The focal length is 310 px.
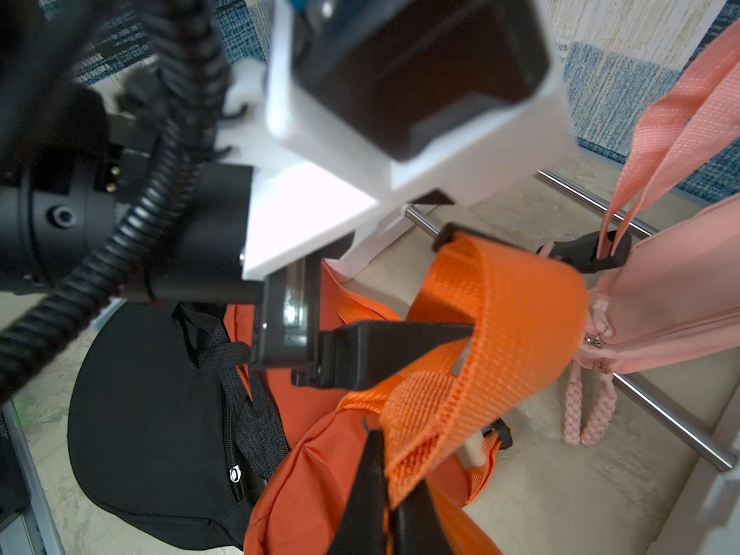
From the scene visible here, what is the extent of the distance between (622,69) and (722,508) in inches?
18.01

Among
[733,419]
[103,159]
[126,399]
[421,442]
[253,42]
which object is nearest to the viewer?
[421,442]

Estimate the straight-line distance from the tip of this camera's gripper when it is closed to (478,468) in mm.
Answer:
224

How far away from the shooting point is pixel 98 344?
0.38m

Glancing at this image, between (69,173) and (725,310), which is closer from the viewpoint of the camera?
(69,173)

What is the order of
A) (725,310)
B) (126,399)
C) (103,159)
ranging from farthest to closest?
(126,399)
(725,310)
(103,159)

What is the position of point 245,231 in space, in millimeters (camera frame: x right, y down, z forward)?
(-37, -13, 97)

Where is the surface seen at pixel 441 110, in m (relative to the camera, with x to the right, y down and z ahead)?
(0.013, -0.028, 0.055)

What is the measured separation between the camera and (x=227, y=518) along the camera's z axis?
0.28 meters

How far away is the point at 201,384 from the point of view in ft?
1.10

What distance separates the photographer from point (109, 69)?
50.7 centimetres

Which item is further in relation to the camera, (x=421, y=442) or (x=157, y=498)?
(x=157, y=498)

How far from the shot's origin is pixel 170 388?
34.2 centimetres

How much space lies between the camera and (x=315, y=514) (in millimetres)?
241

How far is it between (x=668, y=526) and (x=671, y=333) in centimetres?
14.3

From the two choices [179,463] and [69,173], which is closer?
[69,173]

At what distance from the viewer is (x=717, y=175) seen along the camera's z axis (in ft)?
1.25

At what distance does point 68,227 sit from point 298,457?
0.777 ft

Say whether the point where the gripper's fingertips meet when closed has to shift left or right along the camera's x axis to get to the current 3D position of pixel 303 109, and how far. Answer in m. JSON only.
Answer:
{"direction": "left", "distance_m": 0.017}

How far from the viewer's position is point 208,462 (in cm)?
30.6

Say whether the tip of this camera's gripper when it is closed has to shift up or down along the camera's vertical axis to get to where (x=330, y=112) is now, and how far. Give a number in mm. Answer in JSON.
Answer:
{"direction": "up", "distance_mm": 76}

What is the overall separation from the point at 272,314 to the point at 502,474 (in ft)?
0.90

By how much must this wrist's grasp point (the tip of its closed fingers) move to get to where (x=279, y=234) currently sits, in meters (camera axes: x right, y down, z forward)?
(-0.031, -0.061, -0.009)

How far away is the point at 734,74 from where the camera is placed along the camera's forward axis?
12.8cm

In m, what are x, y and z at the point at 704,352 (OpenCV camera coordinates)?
(0.253, 0.053, 0.220)

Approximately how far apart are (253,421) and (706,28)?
613 mm

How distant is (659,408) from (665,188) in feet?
0.64
